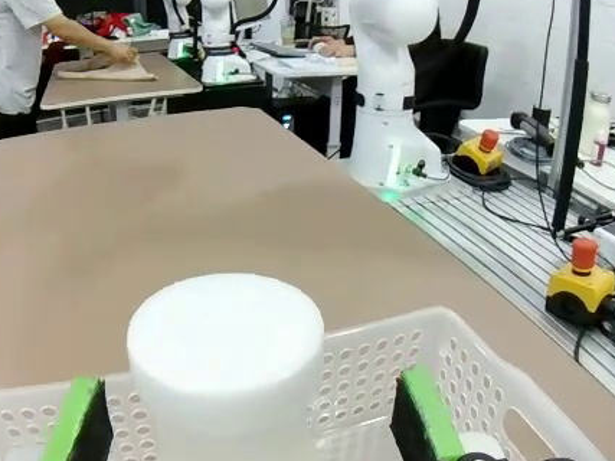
Q1. Which is nearer in depth, pixel (474, 196) or pixel (429, 248)?
A1. pixel (429, 248)

Q2. Which is nearer in depth, pixel (202, 441) or pixel (509, 127)?
A2. pixel (202, 441)

Q3. Which is nearer in depth, pixel (571, 113) or pixel (61, 226)?
A3. pixel (61, 226)

Q4. Roughly how far is pixel (429, 248) from pixel (474, 196) in the actual scene in inches? Leave out the unit.
A4. 21.3

Q5. What's the range from the camera to pixel (399, 218) in inches? Leave out the unit.
A5. 23.8

Q6. how far apart pixel (202, 441) and pixel (571, 113)
In inches, please. Leave out the unit.
A6. 30.1

